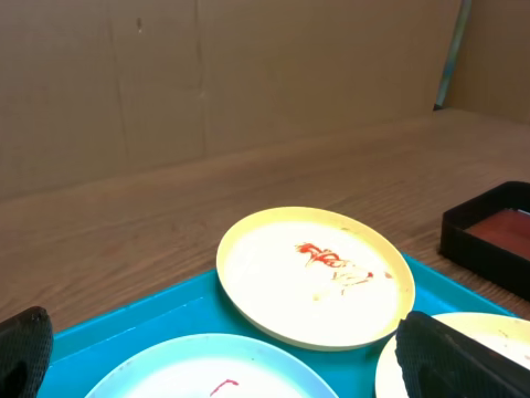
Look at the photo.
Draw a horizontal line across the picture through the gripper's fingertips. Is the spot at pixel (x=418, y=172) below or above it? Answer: Above.
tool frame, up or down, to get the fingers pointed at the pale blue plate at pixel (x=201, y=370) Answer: Down.
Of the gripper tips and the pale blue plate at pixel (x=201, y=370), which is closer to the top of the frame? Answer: The gripper tips.
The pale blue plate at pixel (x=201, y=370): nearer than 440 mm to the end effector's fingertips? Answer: Yep.
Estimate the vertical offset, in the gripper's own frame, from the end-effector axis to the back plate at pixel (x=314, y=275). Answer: Down 155 mm.
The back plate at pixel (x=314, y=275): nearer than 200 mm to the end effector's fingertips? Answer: Nope.
